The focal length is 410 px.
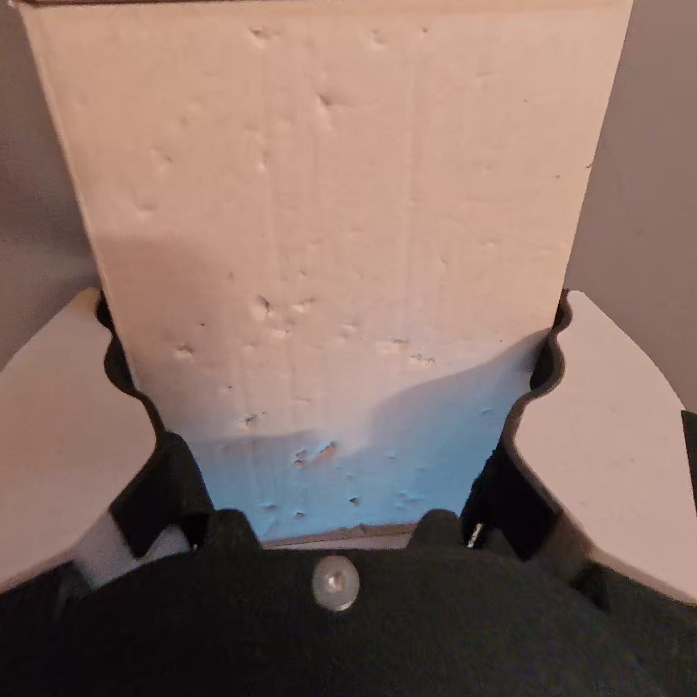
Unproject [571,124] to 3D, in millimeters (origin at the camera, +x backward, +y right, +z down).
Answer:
(-78, 44, -45)

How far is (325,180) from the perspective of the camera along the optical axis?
80 mm

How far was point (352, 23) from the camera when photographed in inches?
2.52

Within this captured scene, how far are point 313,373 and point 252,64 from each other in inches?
2.74

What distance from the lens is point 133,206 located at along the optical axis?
3.08 inches

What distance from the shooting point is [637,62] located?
0.119 m

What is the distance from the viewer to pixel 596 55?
71 mm

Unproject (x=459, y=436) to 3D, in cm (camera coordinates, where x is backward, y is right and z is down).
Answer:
(-12.7, 3.2, 2.4)

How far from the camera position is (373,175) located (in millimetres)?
80

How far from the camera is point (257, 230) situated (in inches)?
3.30

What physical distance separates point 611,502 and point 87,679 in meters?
0.071

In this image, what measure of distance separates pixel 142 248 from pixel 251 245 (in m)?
0.023

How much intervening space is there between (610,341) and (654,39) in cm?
9.7

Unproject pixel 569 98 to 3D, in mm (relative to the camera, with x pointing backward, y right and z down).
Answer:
(-75, 42, -49)

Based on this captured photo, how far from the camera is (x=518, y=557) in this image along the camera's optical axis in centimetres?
7.6

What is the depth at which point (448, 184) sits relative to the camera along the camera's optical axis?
8.3cm

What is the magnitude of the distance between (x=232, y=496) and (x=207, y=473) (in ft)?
0.040
